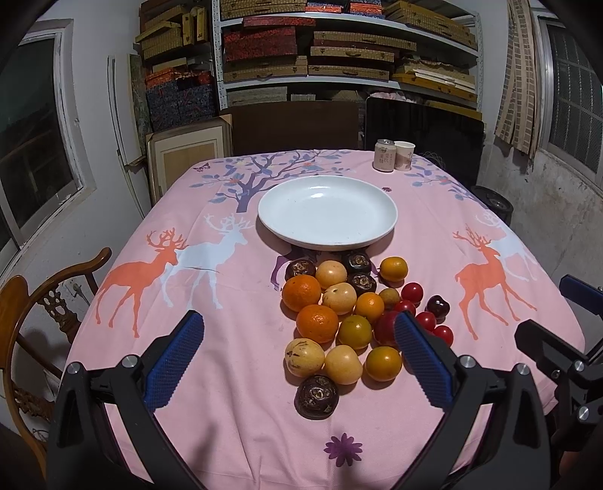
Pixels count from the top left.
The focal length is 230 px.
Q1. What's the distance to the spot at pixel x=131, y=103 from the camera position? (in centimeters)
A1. From where the picture was taken, the spot at pixel x=131, y=103 is about 105.4 centimeters away.

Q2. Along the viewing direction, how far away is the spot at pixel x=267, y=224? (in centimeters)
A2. Seen from the camera, the spot at pixel x=267, y=224 lies at a depth of 36.9 centimeters.

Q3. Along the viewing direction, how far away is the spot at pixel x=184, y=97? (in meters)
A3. Along the camera's viewing axis, the spot at pixel x=184, y=97 is 1.236 meters out.

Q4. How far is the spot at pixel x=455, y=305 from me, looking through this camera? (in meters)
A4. Seen from the camera, the spot at pixel x=455, y=305 lies at a depth of 0.265 meters.

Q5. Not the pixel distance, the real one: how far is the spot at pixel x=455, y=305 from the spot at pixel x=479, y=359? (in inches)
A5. Measured point to point, the spot at pixel x=455, y=305 and the spot at pixel x=479, y=359 are 3.6 inches apart.

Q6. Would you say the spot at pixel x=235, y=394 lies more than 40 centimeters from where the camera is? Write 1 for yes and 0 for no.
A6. 0

